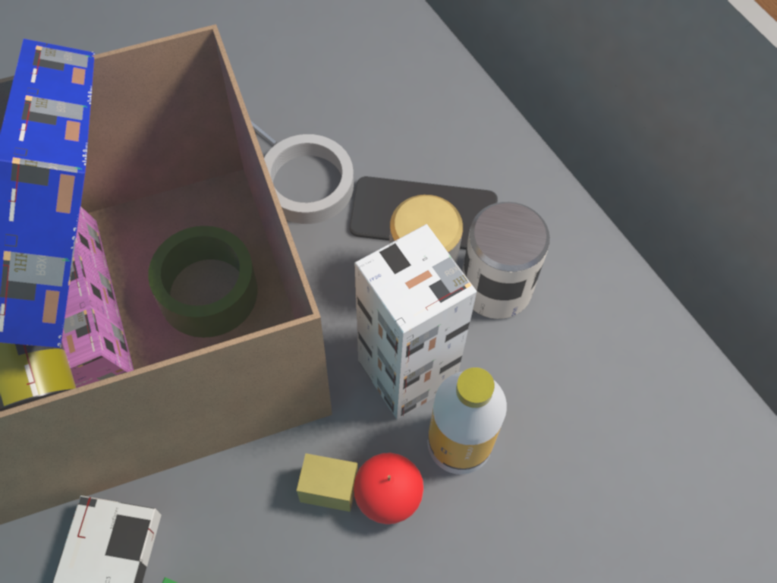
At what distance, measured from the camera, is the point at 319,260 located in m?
0.958

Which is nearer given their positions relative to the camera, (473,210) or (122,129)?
(122,129)

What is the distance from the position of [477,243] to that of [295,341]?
0.220 m

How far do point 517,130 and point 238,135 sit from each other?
0.319 m

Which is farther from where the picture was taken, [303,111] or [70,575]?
[303,111]

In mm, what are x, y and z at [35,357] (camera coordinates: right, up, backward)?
(-289, -54, -759)

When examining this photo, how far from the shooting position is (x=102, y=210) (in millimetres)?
977

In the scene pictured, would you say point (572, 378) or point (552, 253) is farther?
point (552, 253)

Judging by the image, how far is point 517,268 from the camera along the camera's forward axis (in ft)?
2.739

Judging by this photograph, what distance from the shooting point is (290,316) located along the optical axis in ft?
3.037

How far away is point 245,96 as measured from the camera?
3.449 ft

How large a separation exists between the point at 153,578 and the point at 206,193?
1.305ft

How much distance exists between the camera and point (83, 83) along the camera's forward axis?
74.6 centimetres

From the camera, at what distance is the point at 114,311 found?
2.936ft

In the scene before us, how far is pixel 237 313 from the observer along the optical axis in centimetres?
89.9

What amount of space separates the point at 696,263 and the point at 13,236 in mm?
744

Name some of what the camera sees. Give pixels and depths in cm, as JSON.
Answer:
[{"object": "block", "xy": [327, 482], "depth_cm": 81.2}]

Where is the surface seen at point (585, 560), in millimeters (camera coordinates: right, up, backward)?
(176, -240, -826)
